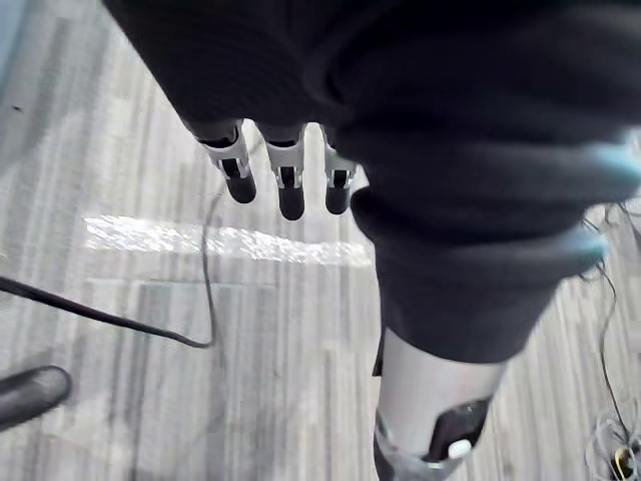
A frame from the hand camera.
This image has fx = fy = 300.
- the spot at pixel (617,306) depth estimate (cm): 99.4
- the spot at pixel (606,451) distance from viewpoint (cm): 86.9
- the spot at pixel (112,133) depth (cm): 52.9
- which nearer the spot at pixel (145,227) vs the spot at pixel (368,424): spot at pixel (145,227)
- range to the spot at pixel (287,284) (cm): 62.4
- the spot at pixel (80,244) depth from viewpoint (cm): 48.5
